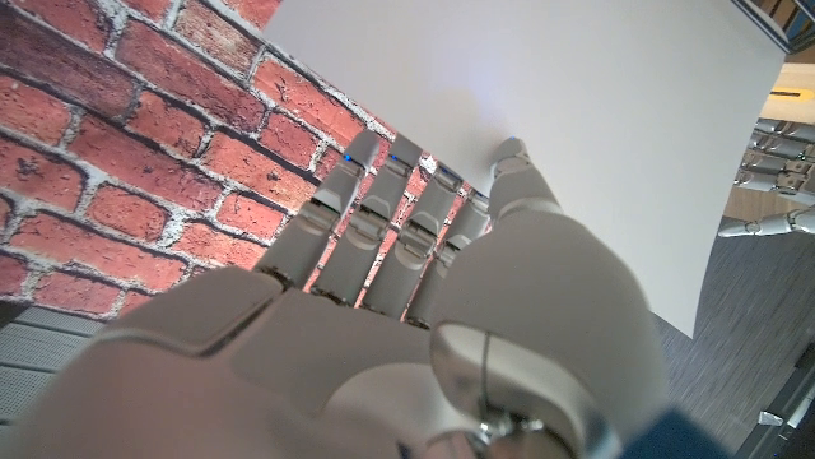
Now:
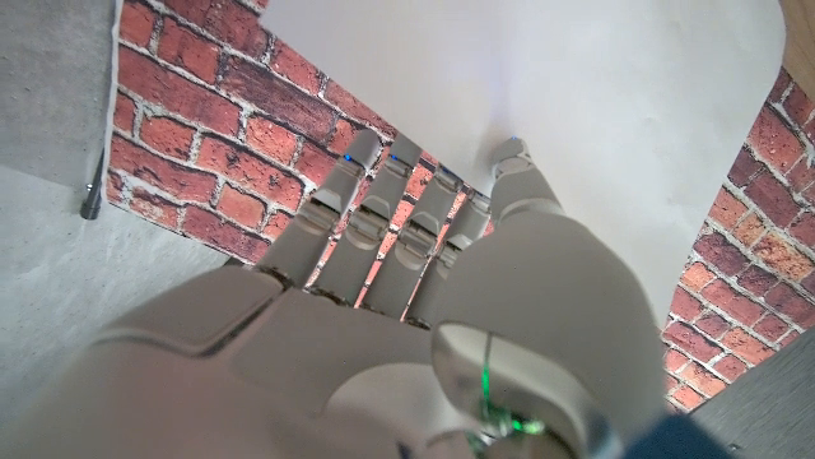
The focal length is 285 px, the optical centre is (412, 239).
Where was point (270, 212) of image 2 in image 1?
[23, 213]
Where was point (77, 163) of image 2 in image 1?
out of view
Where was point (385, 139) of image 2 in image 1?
[215, 122]
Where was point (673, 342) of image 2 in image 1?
hidden
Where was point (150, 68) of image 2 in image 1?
out of view
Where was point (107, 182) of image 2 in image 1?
out of view
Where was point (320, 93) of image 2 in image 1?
[107, 52]
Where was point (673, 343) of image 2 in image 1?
hidden
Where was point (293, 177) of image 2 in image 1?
[66, 164]
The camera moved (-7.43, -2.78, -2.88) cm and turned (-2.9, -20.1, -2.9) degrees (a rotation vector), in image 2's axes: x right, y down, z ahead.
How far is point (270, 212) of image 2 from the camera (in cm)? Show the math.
Same point in image 1: (23, 213)
Lens distortion: small
Corrected for the turn = (23, 213) rotated by (2.9, 20.1, 2.9) degrees = (222, 196)
Parallax in x = 222 - 270 = -48 px
Pixels from centre = 222 - 412 = -190 px
Depth = (focal length × move right - pixels from centre × move ahead) / parallax = (285 × (-7.43) - (-190) × (-2.88)) / (-48) = (-2117.55 - 547.2) / (-48) = -2664.75 / (-48) = 55.5 cm
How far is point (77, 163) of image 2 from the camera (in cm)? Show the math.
Same point in image 1: out of view, so can't triangulate
Depth ≈ 49.2 cm
